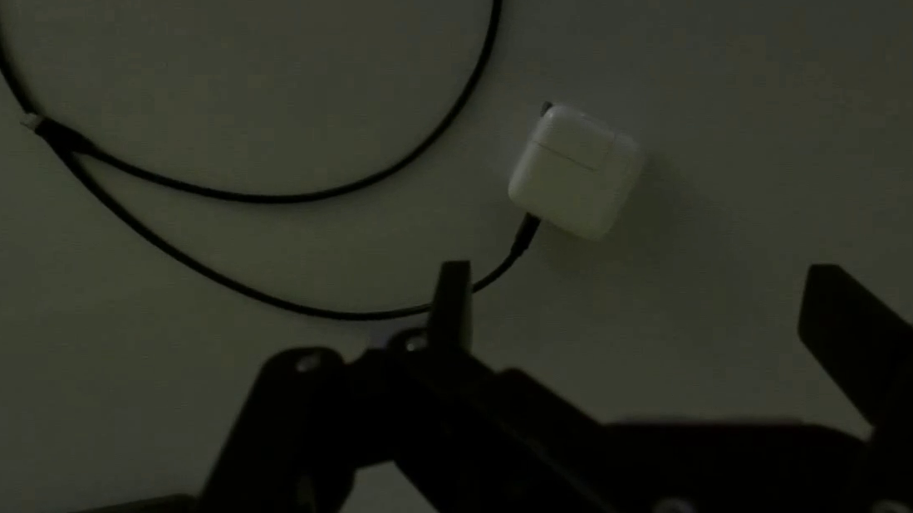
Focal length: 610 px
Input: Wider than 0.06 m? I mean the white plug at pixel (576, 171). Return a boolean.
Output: false
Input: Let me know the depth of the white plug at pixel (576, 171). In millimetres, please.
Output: 242 mm
